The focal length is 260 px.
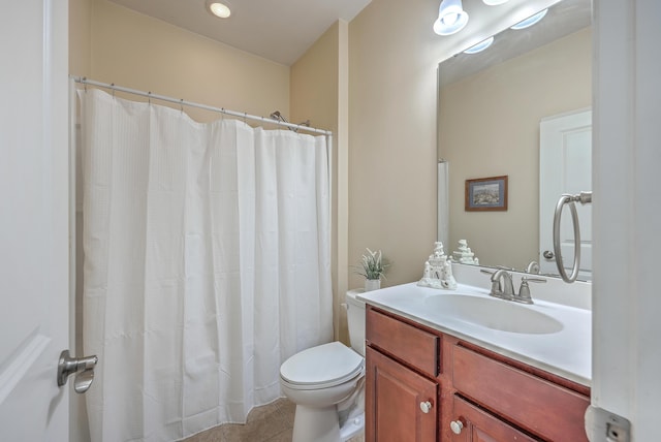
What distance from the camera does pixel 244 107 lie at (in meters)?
2.36

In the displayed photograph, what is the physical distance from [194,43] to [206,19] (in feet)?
0.81

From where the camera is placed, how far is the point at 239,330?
1646 millimetres

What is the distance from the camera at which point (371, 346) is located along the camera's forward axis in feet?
3.73

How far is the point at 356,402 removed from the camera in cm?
163

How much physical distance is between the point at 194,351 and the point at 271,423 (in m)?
0.64

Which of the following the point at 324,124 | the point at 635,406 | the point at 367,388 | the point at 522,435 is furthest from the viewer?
the point at 324,124

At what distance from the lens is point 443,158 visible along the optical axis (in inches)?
55.8

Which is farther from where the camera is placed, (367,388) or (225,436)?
(225,436)

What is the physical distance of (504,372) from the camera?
2.31ft

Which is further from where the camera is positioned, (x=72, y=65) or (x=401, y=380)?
(x=72, y=65)

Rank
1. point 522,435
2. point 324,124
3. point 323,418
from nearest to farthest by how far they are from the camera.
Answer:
point 522,435, point 323,418, point 324,124

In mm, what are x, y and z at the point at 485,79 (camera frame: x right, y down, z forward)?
(743, -679, 1262)

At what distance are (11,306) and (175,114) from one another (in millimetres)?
1417

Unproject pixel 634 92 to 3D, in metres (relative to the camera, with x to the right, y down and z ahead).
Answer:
(0.35, -0.15, 0.30)

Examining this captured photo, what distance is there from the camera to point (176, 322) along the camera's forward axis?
1.50 metres

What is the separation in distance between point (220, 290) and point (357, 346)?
900 millimetres

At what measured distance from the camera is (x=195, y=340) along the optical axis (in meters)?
1.55

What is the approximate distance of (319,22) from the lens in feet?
6.58

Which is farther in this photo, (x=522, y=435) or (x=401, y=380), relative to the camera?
(x=401, y=380)

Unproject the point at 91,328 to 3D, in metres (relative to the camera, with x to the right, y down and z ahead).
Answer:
(-1.16, 0.52, 1.28)

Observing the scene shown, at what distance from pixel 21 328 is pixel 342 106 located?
6.58 feet

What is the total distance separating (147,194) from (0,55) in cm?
123
